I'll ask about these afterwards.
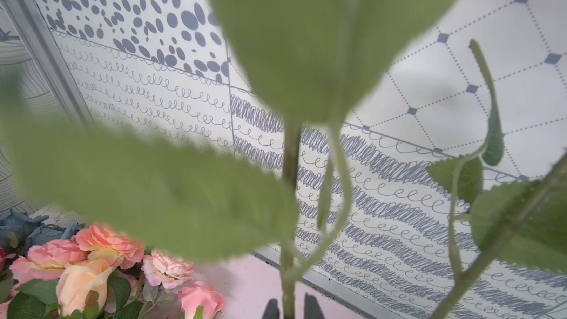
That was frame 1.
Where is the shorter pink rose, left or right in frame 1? Left
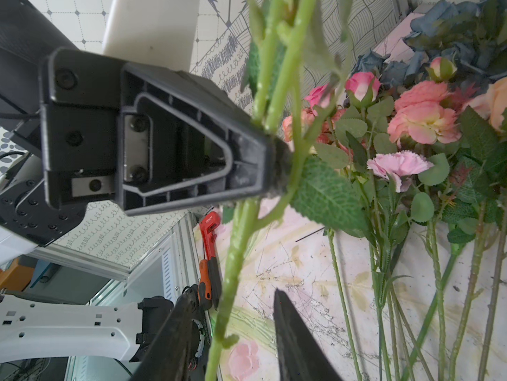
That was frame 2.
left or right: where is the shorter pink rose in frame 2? Right
